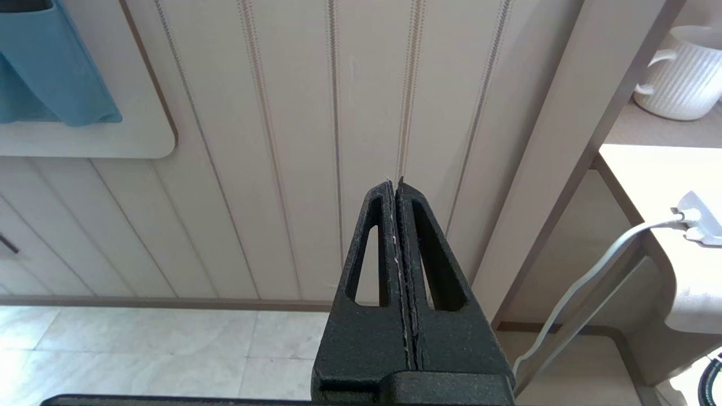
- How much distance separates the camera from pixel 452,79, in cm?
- 59 cm
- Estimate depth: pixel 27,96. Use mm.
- 583 mm
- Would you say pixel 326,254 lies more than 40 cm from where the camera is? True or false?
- true
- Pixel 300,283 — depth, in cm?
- 104 cm
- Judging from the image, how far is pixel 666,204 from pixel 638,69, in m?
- 0.15 m
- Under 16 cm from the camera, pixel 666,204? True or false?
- false
